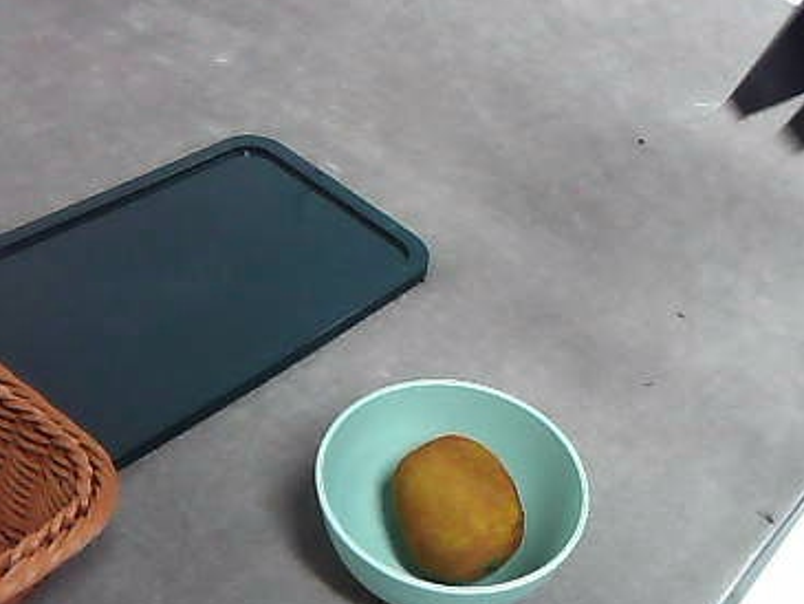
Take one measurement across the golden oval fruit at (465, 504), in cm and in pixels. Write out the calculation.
Real span: about 5.7 cm
Edge pixels: (400, 533), (515, 483)
Span in the image = sqrt((515 - 400)^2 + (533 - 483)^2) = 125 px
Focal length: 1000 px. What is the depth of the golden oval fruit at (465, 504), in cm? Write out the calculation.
Distance = focal length * real span / span in the image = 1000 * 5.7 / 125 = 45.6 cm
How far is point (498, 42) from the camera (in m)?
0.822
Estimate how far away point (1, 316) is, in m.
0.509
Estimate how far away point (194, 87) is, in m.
0.684
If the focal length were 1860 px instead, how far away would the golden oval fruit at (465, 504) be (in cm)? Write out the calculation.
Distance = focal length * real span / span in the image = 1860 * 5.7 / 125 = 84.8 cm
